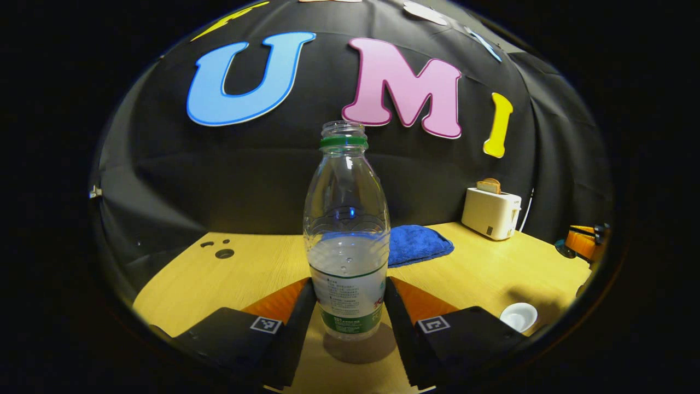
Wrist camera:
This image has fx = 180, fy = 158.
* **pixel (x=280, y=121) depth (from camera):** 315mm
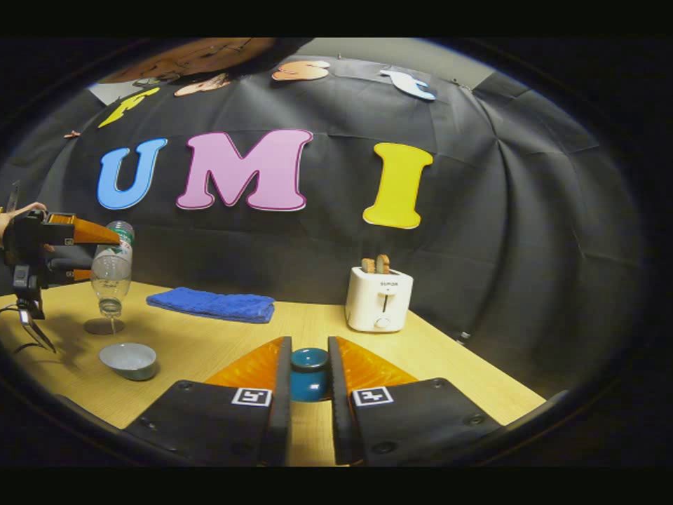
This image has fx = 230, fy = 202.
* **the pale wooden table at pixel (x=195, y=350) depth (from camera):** 300mm
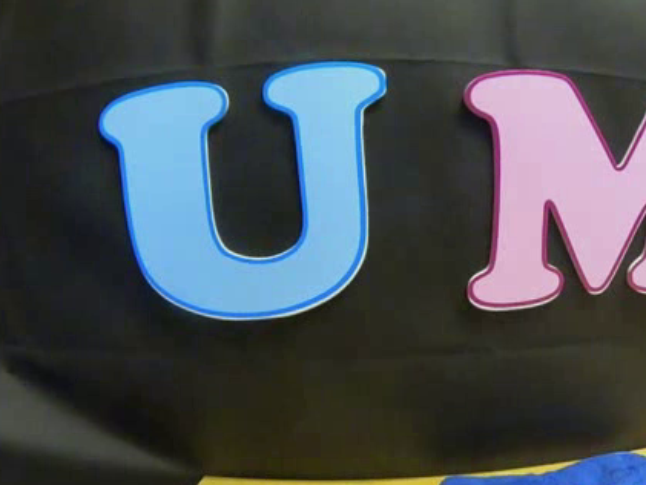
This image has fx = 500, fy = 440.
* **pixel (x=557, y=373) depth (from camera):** 549mm
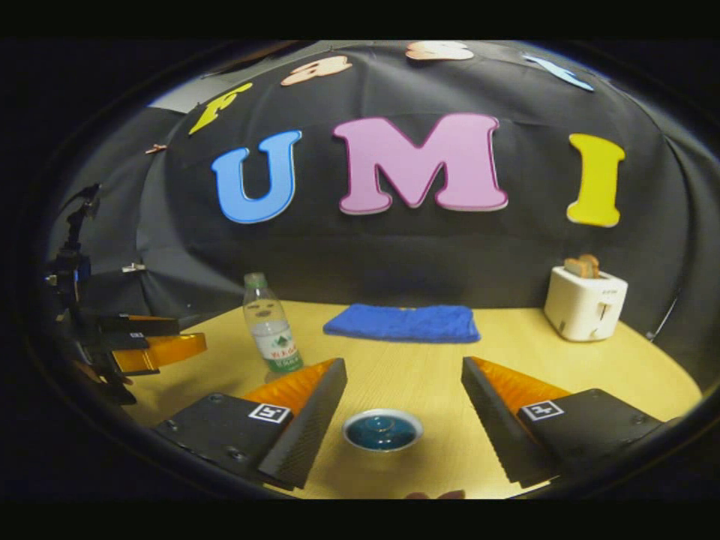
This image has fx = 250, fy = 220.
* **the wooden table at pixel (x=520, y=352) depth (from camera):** 366mm
